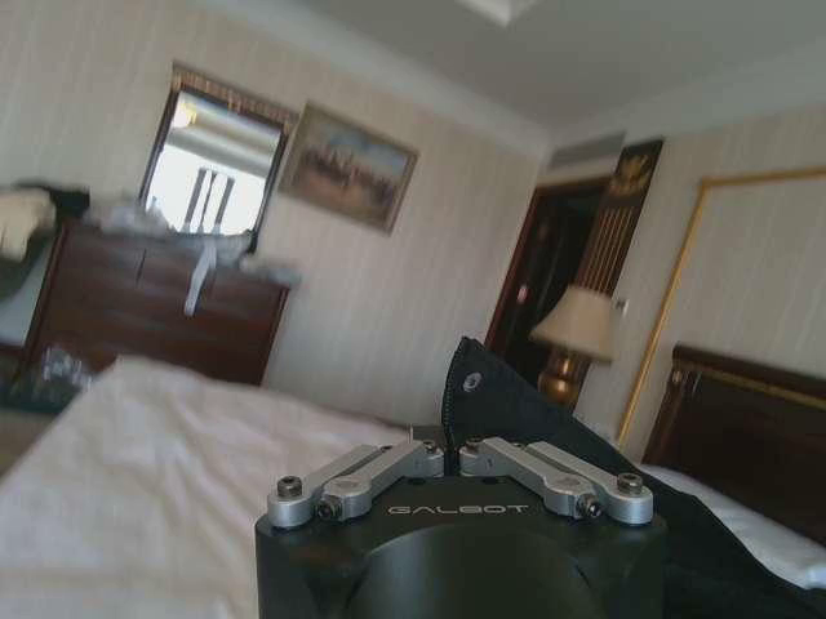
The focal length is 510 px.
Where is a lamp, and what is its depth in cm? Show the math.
Pixel: (577, 325)
Edge pixels: (545, 319), (594, 360)
Apparent size = sqrt((594 - 545)**2 + (360 - 319)**2) = 64 px
Physical size ~ 32.0 cm
Distance from the camera = focal length * physical size / apparent size = 510 * 32.0 / 64 = 255.0 cm
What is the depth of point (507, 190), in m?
3.86
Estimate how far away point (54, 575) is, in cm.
55.6
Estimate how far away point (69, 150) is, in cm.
289.0
